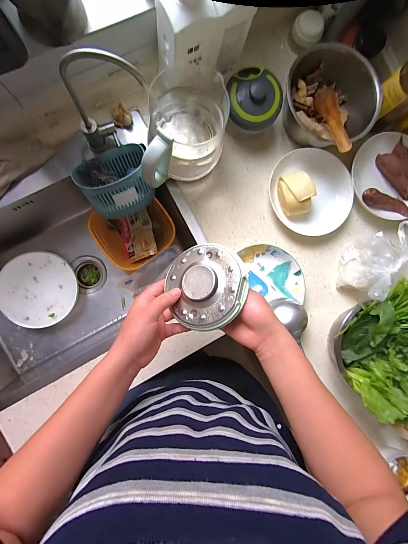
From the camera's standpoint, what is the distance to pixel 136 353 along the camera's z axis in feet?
1.214

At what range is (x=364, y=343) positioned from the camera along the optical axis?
0.560 metres

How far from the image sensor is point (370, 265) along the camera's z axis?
2.045 ft

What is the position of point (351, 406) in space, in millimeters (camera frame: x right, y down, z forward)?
(368, 336, 673)

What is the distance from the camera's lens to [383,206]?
65.8 cm

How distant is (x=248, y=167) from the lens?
25.49 inches

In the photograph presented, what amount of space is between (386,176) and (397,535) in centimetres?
68.0

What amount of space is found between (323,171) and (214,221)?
11.16 inches

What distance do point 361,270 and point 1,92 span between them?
795 mm

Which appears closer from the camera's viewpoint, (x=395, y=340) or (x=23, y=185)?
(x=395, y=340)

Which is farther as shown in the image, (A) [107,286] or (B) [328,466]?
(A) [107,286]

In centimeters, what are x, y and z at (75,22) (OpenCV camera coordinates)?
(-21.1, -40.8, 44.3)

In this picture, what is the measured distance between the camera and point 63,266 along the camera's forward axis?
780 mm

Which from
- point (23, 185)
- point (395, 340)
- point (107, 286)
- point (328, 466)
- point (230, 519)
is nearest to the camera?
point (230, 519)

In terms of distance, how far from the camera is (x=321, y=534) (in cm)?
19.6

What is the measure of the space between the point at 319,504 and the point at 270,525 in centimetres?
5.1

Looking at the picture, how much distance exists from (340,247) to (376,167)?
0.223 m

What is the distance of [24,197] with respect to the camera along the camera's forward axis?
1.995ft

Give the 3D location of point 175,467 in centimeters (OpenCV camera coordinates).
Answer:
(-2.6, 17.7, 24.4)

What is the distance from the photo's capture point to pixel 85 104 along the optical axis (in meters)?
0.571

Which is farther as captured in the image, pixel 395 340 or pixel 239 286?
pixel 395 340

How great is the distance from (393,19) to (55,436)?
1.013 metres

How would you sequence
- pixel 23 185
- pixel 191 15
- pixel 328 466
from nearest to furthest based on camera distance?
pixel 328 466
pixel 191 15
pixel 23 185
